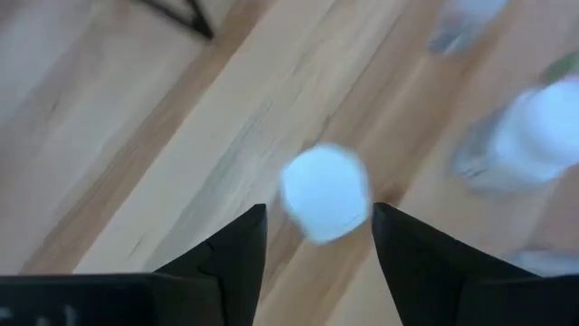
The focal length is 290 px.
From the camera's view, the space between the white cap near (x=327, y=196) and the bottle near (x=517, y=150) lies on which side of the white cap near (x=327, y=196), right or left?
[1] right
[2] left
[1]
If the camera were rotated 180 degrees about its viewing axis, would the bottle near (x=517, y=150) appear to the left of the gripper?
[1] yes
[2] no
[1]
